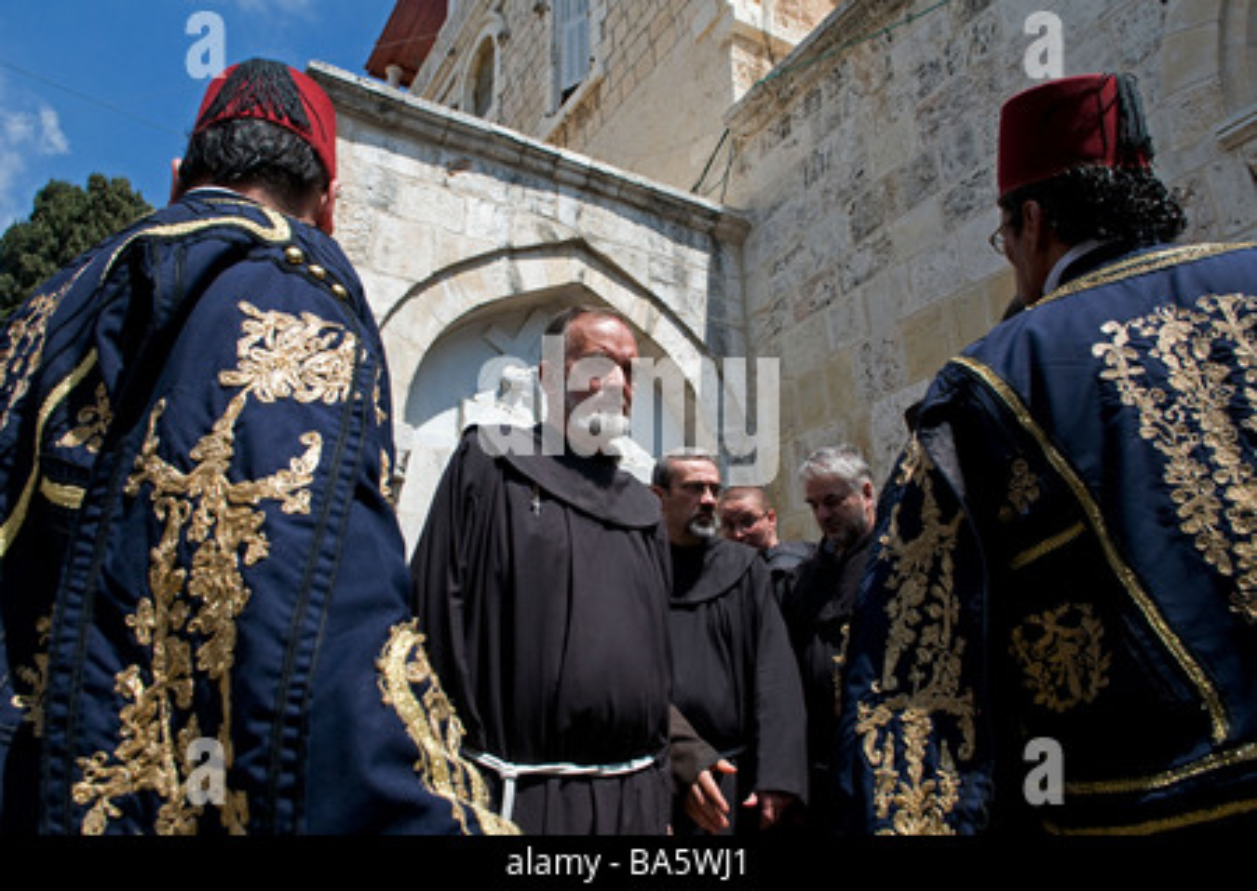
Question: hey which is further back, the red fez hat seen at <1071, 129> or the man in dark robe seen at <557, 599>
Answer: The man in dark robe.

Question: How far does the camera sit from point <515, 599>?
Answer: 2.28 meters.

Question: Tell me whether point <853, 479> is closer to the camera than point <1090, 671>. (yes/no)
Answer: No.

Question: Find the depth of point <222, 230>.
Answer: 1.57 meters.

